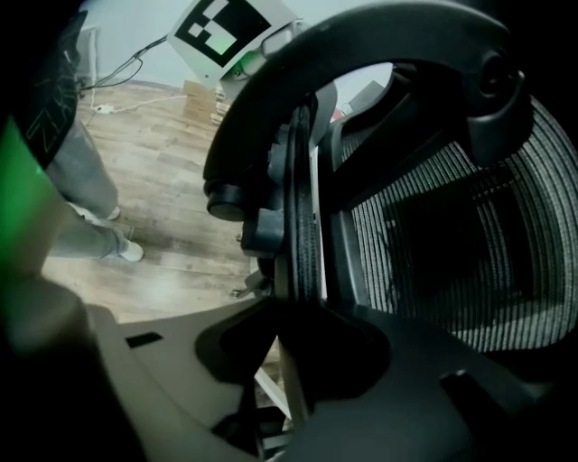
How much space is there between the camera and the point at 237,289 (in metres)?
0.887

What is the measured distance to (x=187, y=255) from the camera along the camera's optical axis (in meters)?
0.749

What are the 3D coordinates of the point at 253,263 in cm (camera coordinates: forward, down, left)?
(100.8, 26.0, 30.8)

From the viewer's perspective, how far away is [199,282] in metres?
0.751

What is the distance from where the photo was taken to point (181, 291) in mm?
672

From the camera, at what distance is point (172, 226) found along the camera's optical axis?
0.725 meters

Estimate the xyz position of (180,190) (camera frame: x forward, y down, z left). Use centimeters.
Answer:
(79.9, -28.6, 81.8)

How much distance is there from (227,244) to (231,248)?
42 millimetres

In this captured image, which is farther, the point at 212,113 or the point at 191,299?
the point at 212,113

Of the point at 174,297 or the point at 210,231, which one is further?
the point at 210,231

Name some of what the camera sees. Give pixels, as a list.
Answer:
- mesh (452, 244)

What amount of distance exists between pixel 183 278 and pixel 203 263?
0.164 metres

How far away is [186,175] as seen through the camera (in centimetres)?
84.6

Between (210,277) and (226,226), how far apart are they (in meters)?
0.376

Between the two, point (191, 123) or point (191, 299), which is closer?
point (191, 299)

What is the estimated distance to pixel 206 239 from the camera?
2.785 ft

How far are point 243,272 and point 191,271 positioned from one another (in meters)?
0.355

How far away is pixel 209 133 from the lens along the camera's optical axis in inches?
40.31
